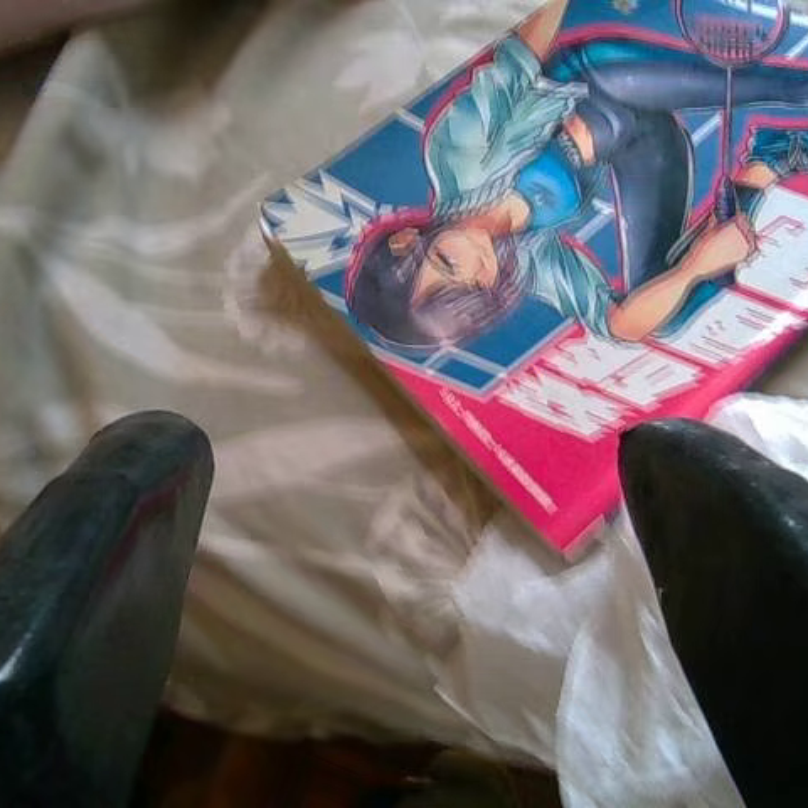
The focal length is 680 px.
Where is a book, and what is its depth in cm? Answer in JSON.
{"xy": [616, 271], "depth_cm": 22.3}
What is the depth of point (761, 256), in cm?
21.8
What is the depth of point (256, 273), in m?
0.248
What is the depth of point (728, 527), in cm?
7.5
